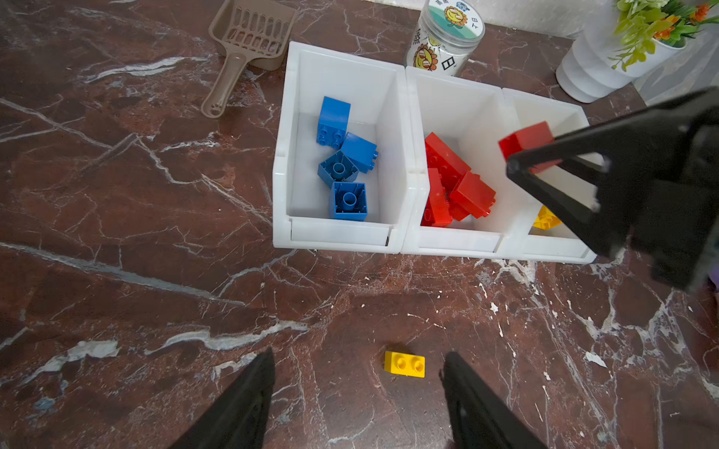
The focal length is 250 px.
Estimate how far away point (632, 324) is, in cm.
31.9
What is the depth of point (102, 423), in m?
0.18
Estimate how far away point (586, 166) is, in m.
0.18
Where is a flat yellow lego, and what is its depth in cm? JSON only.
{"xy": [404, 364], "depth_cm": 22.2}
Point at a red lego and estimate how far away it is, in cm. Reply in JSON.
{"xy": [526, 143], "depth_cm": 17.9}
